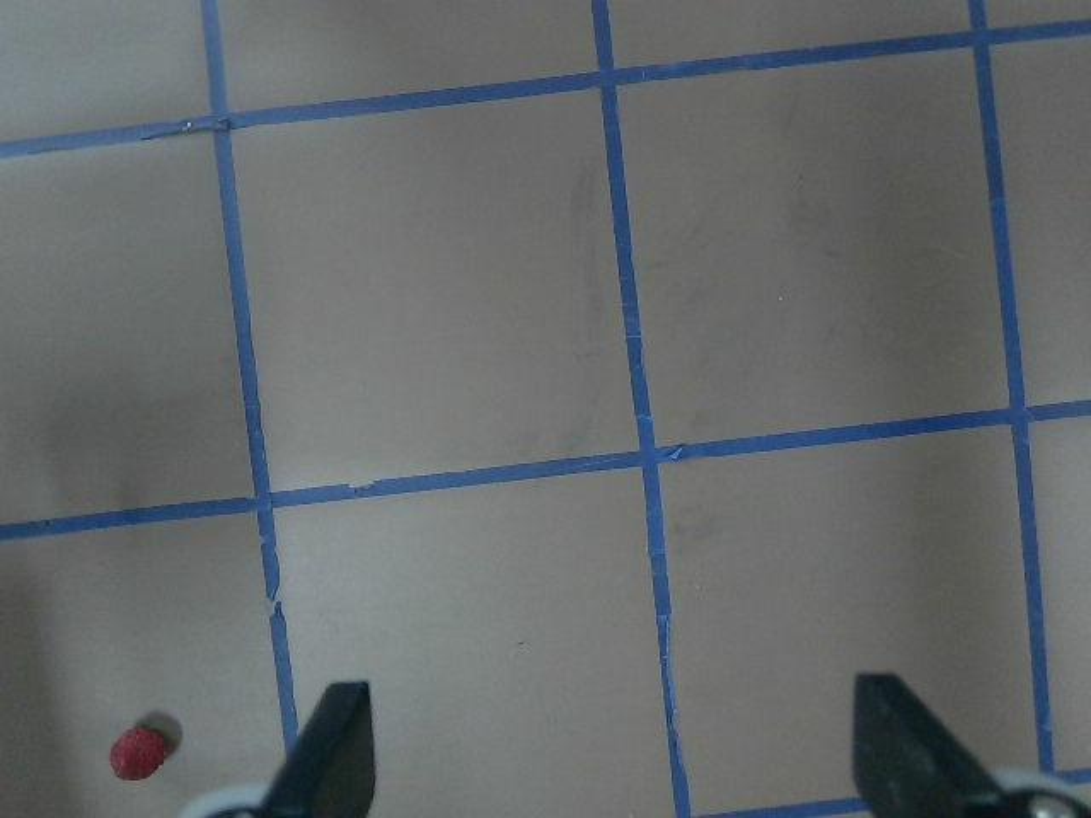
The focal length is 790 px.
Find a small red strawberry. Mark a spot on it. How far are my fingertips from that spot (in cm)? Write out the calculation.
Where the fingertips would meet: pixel (608, 696), depth ≈ 16.0 cm
Small red strawberry: pixel (138, 754), depth ≈ 47.5 cm
Forward = object depth − fingertip depth = 47.5 − 16.0 = 31.5 cm
Right of the fingertips ≈ -25.9 cm
Down from the fingertips ≈ 14.9 cm
Distance = √(forward² + right² + down²) = √(31.5² + (-25.9)² + 14.9²) = 43.4 cm
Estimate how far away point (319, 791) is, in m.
0.113
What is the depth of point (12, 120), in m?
0.487
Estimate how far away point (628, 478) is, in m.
0.499
